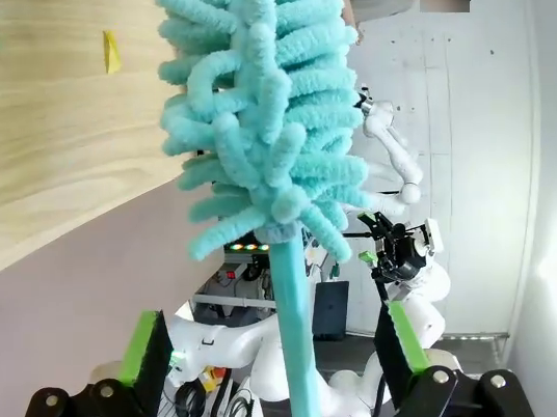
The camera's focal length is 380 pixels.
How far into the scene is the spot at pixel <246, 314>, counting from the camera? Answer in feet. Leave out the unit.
7.7
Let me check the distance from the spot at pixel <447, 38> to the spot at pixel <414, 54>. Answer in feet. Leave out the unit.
1.1
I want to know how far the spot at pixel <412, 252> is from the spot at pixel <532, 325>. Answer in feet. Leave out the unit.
10.2
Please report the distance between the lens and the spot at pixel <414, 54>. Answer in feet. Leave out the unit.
9.8
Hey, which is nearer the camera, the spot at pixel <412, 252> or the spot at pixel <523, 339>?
spot at pixel <412, 252>
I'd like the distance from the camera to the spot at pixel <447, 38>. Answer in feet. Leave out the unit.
9.3
